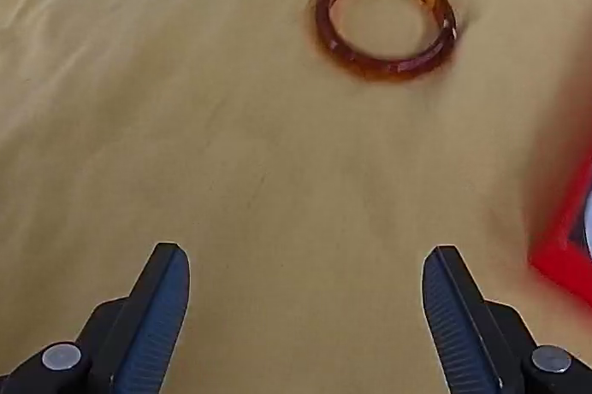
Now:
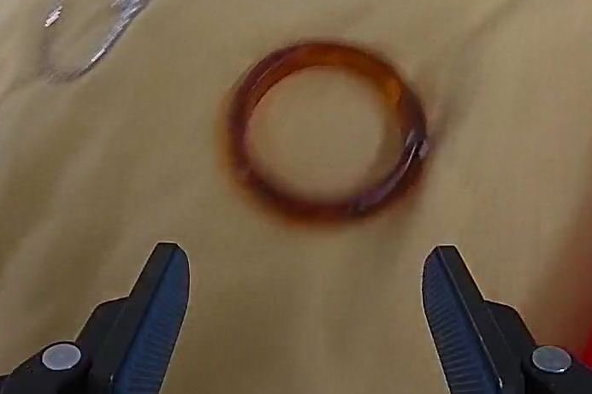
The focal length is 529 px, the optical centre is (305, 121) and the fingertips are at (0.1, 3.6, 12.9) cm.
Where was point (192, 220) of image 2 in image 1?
[291, 75]
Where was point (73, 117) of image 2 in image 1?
[189, 10]
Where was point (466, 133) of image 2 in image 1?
[481, 28]
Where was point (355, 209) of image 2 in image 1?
[407, 69]
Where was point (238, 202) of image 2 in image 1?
[324, 60]
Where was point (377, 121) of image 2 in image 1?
[419, 16]
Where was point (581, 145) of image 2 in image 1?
[563, 39]
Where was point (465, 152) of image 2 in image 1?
[481, 39]
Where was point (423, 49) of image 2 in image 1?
out of view
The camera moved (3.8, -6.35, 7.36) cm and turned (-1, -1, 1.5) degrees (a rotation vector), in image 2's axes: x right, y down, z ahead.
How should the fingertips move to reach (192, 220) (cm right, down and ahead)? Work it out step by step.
Same point in image 1: (291, 75)
Lens distortion: small
Without the rotation = (291, 75) rotated by (1, 1, -1.5) degrees = (299, 66)
Parallax in y = 66 - 220 = -154 px
Pixels from centre = 66 - 121 = -55 px
Depth = (focal length * move down - pixels from centre * move ahead) / parallax = (529 * (-6.35) - (-55) * 7.36) / (-154) = (-3359.15 - (-404.8)) / (-154) = -2954.35 / (-154) = 19.2 cm
Right of the camera = (x - centre x) * depth / focal length = (192 - 305) * 19.2 / 529 = -4.1 cm
Down from the camera = (y - centre y) * depth / focal length = (220 - 121) * 19.2 / 529 = 3.6 cm
From the fingertips = (right, down, depth) - fingertips = (-4.1, 3.6, 19.2) - (0.1, 3.6, 12.9) = (-4.2, 0.0, 6.3) cm
Between the fingers? no
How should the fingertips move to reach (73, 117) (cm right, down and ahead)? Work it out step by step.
Same point in image 1: (189, 10)
Lens distortion: too large to triangulate
Depth by eye ~ 21.1 cm
Right of the camera ~ -9.9 cm
Down from the camera ~ -0.2 cm
From the fingertips = (right, down, depth) - fingertips = (-9.9, -0.2, 21.1) - (0.1, 3.6, 12.9) = (-10.0, -3.8, 8.2) cm
Between the fingers? no
